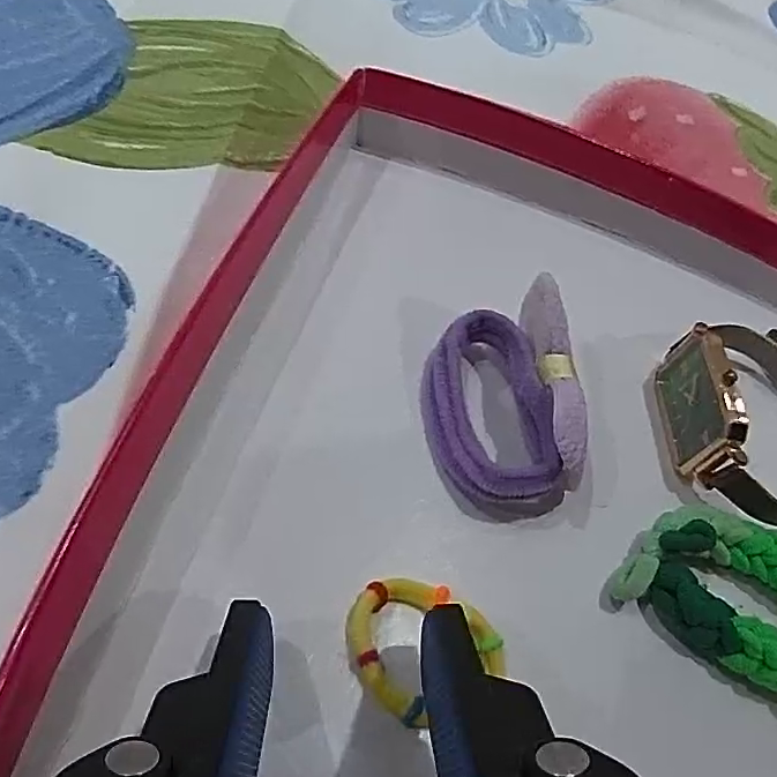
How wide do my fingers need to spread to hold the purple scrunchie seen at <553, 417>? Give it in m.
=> ~0.036 m
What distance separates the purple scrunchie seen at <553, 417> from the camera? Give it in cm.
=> ~14.7 cm
